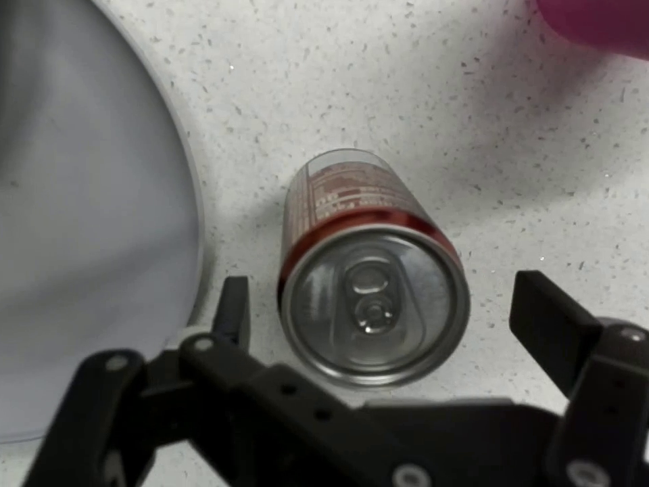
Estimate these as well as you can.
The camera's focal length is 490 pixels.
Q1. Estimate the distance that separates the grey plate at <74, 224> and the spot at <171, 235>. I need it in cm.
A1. I get 4.8 centimeters.

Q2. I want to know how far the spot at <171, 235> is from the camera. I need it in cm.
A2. Depth: 23.2 centimeters.

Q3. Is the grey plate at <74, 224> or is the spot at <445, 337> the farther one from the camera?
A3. That would be the grey plate at <74, 224>.

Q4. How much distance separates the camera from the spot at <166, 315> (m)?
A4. The depth is 0.245 meters.

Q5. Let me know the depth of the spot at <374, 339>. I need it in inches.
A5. Maybe 5.8 inches.

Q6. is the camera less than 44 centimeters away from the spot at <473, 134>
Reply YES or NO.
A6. YES

